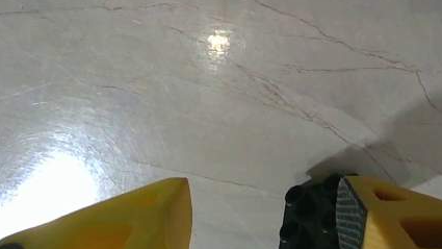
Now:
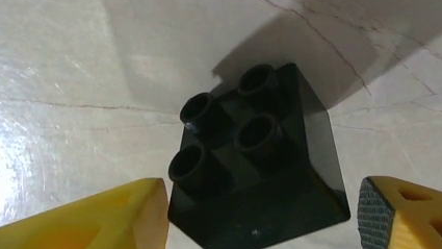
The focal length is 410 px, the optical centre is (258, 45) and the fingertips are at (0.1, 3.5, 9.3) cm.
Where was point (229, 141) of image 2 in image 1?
[314, 220]
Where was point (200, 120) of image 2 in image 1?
[297, 203]
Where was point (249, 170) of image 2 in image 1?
[325, 241]
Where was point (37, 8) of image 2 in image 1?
[212, 128]
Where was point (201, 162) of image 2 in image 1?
[298, 232]
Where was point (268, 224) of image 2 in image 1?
out of view
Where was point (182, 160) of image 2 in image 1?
[287, 229]
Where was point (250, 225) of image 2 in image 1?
out of view
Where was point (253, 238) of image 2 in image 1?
out of view
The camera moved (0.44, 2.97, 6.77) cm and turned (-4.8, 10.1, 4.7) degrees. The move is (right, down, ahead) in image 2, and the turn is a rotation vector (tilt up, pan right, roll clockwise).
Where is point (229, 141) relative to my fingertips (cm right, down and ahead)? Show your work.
Same point in image 1: (314, 220)
Lens distortion: small
With the camera's turn undone = (314, 220) rotated by (4.8, -10.1, -4.7) degrees = (253, 177)
Shift in y = 177 - 141 = 36 px
Pixels from centre = 177 - 45 = 132 px
Depth = (focal length · move down - pixels from centre · move ahead) / shift = (410 · 2.97 - 132 · 6.77) / 36 = (1217.7 - 893.64) / 36 = 324.06 / 36 = 9.0 cm
Right of the camera = (x - centre x) · depth / focal length = (229 - 258) · 9.0 / 410 = -0.6 cm
Down from the camera = (y - centre y) · depth / focal length = (141 - 45) · 9.0 / 410 = 2.1 cm
From the fingertips = (right, down, depth) - fingertips = (-0.6, 2.1, 9.0) - (0.1, 3.5, 9.3) = (-0.7, -1.4, -0.3) cm
Between the fingers? maybe
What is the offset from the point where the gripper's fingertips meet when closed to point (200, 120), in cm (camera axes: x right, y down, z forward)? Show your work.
Same point in image 1: (297, 203)
Lens distortion: small
With the camera's turn undone = (297, 203) rotated by (4.8, -10.1, -4.7) degrees = (236, 164)
Shift in y = 164 - 120 = 44 px
Pixels from centre = 164 - 45 = 119 px
Depth = (focal length · move down - pixels from centre · move ahead) / shift = (410 · 2.97 - 119 · 6.77) / 44 = (1217.7 - 805.63) / 44 = 412.07 / 44 = 9.4 cm
Right of the camera = (x - centre x) · depth / focal length = (200 - 258) · 9.4 / 410 = -1.3 cm
Down from the camera = (y - centre y) · depth / focal length = (120 - 45) · 9.4 / 410 = 1.7 cm
From the fingertips = (right, down, depth) - fingertips = (-1.3, 1.7, 9.4) - (0.1, 3.5, 9.3) = (-1.4, -1.8, 0.1) cm
Between the fingers? maybe
